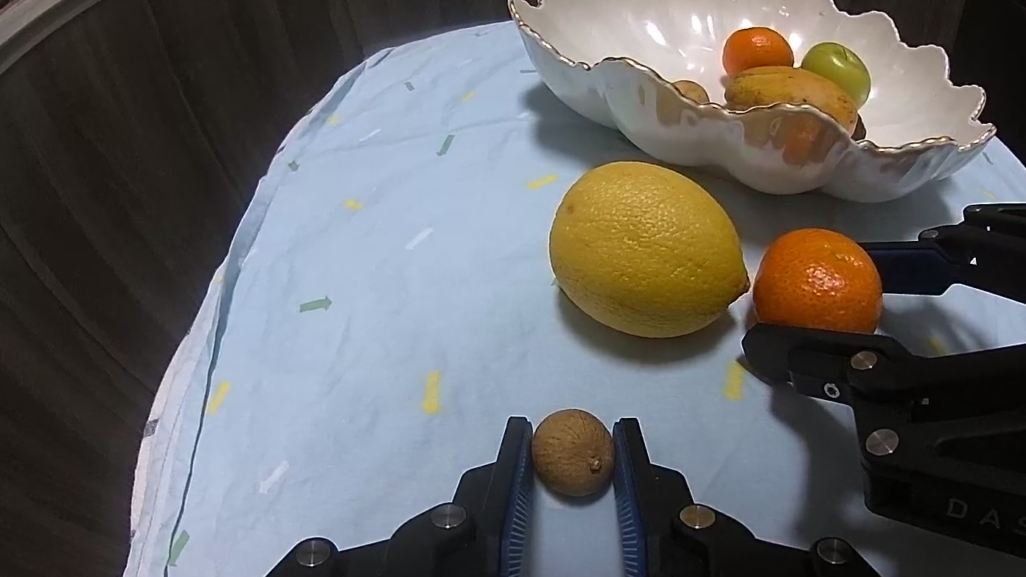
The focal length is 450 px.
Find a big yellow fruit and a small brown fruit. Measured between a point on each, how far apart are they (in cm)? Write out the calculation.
Big yellow fruit: pixel (644, 250), depth ≈ 11.8 cm
Small brown fruit: pixel (570, 442), depth ≈ 10.8 cm
Offset in the image plane ≈ 5.2 cm
Depth offset = 11.8 − 10.8 = 1.0 cm
Total distance = √(offset in the image plane² + depth offset²) = √(5.2² + 1.0²) = 5.3 cm
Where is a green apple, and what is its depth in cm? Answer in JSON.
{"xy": [828, 60], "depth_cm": 20.5}
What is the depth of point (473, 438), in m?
0.13
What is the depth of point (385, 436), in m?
0.13
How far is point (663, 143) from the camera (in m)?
0.17
